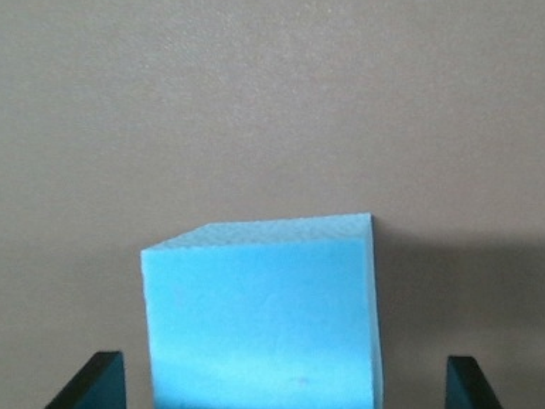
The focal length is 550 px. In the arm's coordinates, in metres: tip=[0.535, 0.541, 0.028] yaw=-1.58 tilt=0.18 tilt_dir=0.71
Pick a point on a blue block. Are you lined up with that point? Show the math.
Blue block: pixel (264, 331)
Going straight down, the gripper lands at: (290, 367)
Gap right in the image ≈ -0.001 m
Gap up in the image ≈ 0.019 m
Image right, in the arm's axes = (cos(yaw), sin(yaw)) = (cos(-1.58), sin(-1.58)) = (-0.009, -1.000)
Image up, in the arm's axes = (-sin(yaw), cos(yaw)) = (1.000, -0.009)
Move = gap right · image right + gap up · image up = -0.001 · (-0.009, -1.000) + 0.019 · (1.000, -0.009) = (0.019, 0.001) m
New position = tip + move = (0.535, 0.541) + (0.019, 0.001) = (0.554, 0.542) m
Length of the move = √(0.019² + 0.001²) = 0.019 m
Lined up (within 0.02 m)? 0.019 < 0.02, so yes
